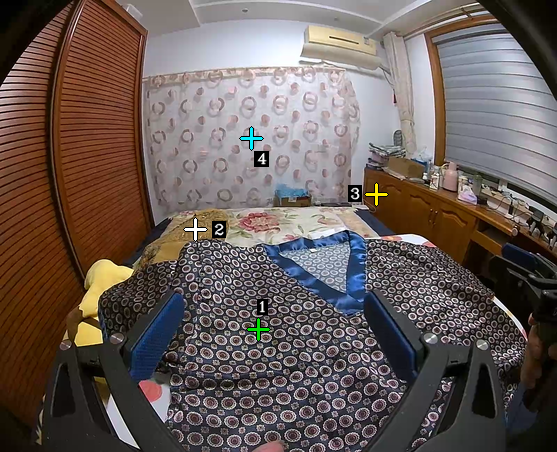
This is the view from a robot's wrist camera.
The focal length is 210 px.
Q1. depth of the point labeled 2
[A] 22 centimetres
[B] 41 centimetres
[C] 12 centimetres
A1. B

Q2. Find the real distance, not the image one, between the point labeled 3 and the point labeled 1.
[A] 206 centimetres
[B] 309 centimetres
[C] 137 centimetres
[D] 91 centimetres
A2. A

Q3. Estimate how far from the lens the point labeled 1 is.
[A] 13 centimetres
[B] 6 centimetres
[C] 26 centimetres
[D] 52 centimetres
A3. C

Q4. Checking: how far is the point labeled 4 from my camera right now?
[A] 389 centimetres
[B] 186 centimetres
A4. B

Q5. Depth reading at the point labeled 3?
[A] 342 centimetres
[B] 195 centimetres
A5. B

